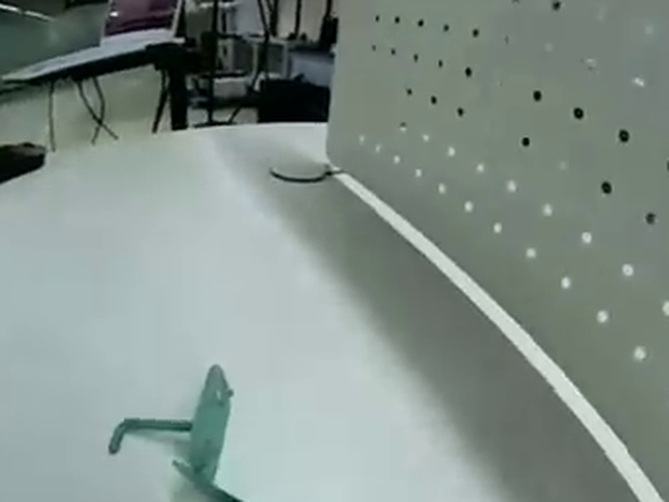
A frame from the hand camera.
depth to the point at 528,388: 18.3 cm
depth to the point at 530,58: 18.0 cm
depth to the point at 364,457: 14.0 cm
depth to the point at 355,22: 31.2 cm
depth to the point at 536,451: 15.1 cm
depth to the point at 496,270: 22.4 cm
